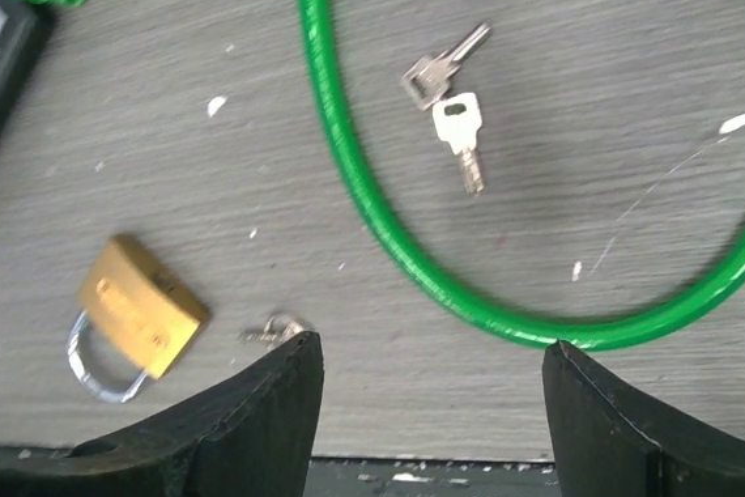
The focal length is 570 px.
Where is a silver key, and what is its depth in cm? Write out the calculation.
Pixel: (426, 84)
Opposite edges: (409, 94), (484, 40)
Size in pixels = sqrt((484 - 409)**2 + (94 - 40)**2) = 92 px
Actual size ~ 3.7 cm
Distance from the camera = focal length * actual size / size in pixels = 570 * 3.7 / 92 = 22.9 cm
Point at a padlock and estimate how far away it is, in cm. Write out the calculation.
Pixel: (141, 309)
Opposite edges: (79, 289), (173, 363)
Size in pixels = sqrt((173 - 79)**2 + (363 - 289)**2) = 120 px
Actual size ~ 6.5 cm
Distance from the camera = focal length * actual size / size in pixels = 570 * 6.5 / 120 = 30.9 cm
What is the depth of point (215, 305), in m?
0.302
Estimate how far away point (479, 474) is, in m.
0.288
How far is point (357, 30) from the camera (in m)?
0.237
